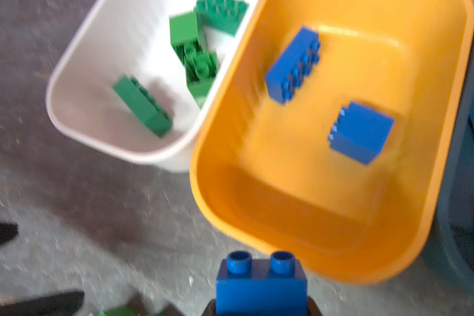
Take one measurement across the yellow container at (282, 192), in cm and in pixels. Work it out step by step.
True span ~ 16.4 cm
Edges: (219, 89), (449, 142)
Span in pixels = sqrt((449 - 219)**2 + (142 - 89)**2) = 236 px
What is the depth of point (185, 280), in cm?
21.8
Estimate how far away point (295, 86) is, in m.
0.236
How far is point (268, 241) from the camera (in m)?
0.164
